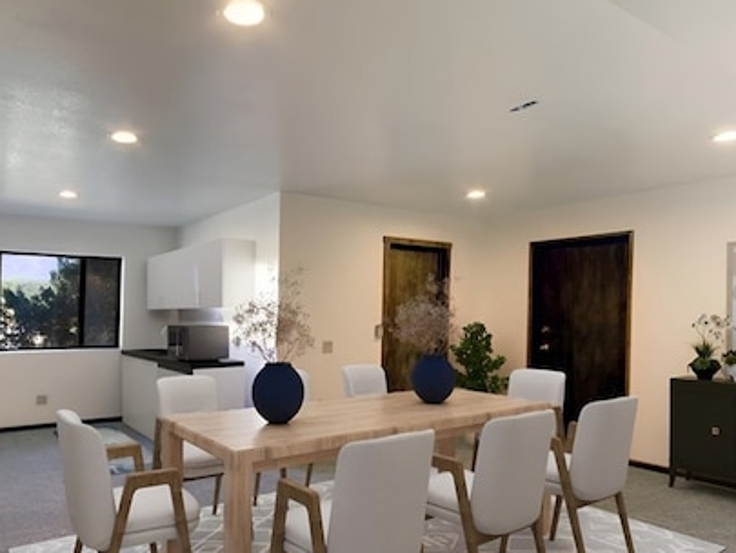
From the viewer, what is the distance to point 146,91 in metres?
2.71

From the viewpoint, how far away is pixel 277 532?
1.99 m

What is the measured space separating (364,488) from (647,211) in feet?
14.4

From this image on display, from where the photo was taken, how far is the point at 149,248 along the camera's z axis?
6653 millimetres

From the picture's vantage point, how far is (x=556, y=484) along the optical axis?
285cm

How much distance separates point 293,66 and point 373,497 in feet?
6.00

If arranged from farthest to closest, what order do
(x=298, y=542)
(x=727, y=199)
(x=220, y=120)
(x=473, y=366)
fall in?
1. (x=473, y=366)
2. (x=727, y=199)
3. (x=220, y=120)
4. (x=298, y=542)

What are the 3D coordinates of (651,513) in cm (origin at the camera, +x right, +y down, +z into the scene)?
(186, 159, 385)

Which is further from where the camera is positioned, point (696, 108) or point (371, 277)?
point (371, 277)

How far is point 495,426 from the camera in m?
2.19

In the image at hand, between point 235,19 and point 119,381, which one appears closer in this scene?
point 235,19

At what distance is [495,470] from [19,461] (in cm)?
425

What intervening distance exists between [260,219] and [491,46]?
318 centimetres

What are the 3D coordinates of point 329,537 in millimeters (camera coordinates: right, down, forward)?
(-130, 867, 1783)

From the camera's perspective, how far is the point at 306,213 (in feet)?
16.6

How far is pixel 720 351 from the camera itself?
471 cm

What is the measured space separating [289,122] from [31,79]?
1.34 meters

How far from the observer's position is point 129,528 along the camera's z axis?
1.98m

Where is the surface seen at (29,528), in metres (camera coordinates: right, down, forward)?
(-2.03, 1.51, 3.02)

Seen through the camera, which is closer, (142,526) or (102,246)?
(142,526)

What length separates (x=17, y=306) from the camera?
582 centimetres

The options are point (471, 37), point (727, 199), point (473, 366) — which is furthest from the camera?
point (473, 366)

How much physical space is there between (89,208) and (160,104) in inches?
124
